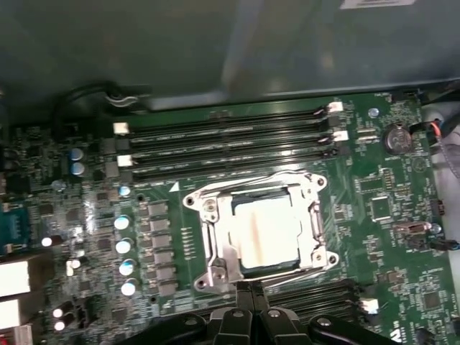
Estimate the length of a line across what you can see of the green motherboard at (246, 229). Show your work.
Physical size ≈ 28.9 cm
Endpoints: (30, 245), (441, 216)
Size in pixels = √((441 - 30)² + (245 - 216)²) = 412 px
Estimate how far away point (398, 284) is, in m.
0.209
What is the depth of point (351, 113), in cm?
21.5
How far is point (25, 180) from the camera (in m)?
0.175
